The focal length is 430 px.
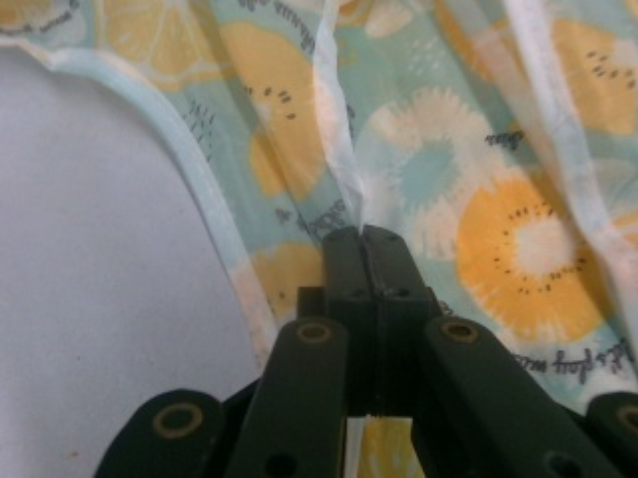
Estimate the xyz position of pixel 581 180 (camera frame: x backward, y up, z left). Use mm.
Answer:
(-97, 13, -59)

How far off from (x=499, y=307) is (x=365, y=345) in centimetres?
3.4

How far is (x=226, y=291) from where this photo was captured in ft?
0.37

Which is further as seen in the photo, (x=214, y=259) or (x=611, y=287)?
(x=214, y=259)

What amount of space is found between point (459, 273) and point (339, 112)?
0.05m

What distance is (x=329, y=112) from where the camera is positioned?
102 mm

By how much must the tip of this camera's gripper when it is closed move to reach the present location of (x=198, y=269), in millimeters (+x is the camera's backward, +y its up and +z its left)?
(0, -2, 41)

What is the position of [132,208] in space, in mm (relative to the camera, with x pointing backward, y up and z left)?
(-116, 8, 50)

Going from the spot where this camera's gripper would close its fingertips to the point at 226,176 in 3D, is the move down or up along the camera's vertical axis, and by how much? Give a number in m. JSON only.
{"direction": "up", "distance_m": 0.021}

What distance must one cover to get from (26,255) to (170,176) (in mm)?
47

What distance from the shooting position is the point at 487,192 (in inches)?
3.84

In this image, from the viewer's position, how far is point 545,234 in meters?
0.10

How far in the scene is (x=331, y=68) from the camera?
0.350 feet

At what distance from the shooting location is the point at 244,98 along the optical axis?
0.11m

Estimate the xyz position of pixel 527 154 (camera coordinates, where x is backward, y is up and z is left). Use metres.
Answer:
(-0.100, 0.020, -0.049)

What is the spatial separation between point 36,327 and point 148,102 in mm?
66

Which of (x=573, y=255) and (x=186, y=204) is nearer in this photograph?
(x=573, y=255)

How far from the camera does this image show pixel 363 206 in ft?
0.32

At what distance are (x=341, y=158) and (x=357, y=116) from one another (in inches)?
0.57

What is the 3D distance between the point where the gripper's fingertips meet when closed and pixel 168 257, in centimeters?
4.8

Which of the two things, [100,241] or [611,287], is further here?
[100,241]

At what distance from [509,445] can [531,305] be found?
0.165 feet

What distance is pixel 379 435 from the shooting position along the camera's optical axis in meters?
0.09

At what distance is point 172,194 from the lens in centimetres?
11.7

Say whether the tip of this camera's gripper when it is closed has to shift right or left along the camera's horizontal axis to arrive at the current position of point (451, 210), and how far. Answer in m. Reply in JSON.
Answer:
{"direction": "right", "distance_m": 0.021}
